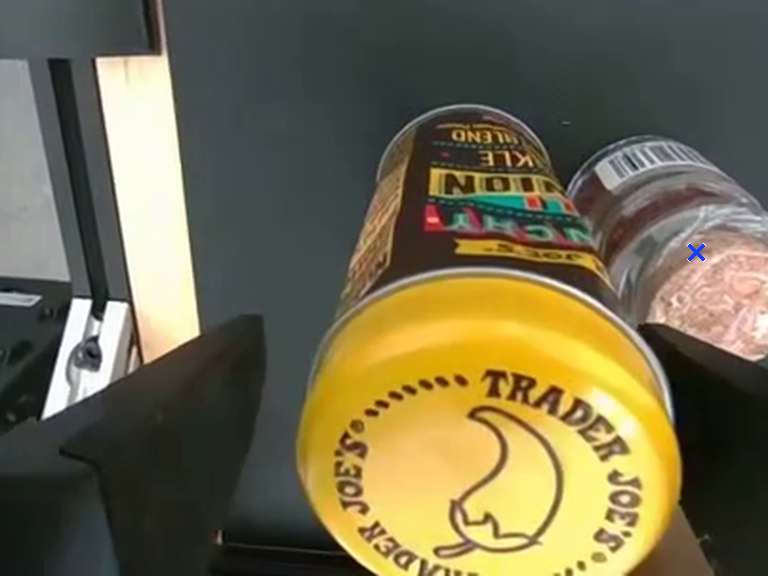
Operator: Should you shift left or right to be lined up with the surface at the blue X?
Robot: Right.
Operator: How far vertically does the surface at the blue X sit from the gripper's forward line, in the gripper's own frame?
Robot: 1.0 centimeters up.
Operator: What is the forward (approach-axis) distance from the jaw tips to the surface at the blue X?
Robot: 1.7 centimeters.
